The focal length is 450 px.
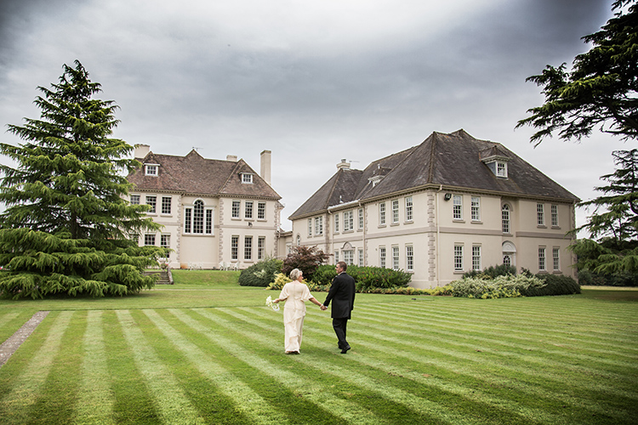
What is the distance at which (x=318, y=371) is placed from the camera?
688 cm

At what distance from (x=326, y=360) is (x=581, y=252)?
20.2 m

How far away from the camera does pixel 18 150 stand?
19.7 m

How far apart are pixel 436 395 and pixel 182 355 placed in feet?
14.9

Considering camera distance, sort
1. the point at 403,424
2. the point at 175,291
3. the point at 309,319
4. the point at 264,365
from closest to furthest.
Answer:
the point at 403,424 → the point at 264,365 → the point at 309,319 → the point at 175,291

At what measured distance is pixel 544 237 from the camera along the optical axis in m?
31.4

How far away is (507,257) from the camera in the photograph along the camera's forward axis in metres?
30.0

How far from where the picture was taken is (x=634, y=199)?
69.5 feet

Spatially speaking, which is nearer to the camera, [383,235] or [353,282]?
[353,282]

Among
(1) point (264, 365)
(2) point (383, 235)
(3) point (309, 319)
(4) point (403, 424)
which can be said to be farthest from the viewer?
(2) point (383, 235)

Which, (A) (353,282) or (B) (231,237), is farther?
(B) (231,237)

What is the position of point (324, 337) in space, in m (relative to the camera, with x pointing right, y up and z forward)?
(0.12, -2.81, 9.97)

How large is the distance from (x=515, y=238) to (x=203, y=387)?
28894 mm

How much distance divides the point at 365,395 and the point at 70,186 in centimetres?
1935

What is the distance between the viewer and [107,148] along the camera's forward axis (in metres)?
20.9

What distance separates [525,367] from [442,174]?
22324mm

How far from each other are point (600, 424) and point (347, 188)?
3582 centimetres

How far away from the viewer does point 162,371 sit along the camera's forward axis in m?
6.79

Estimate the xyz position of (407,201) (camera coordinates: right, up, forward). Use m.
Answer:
(5.78, 0.75, 29.23)

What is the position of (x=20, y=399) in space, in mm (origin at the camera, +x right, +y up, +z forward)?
(-3638, -2288, 5434)

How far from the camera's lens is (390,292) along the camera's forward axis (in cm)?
2567

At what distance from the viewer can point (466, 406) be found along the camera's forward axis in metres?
5.15

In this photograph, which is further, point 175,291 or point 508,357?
point 175,291
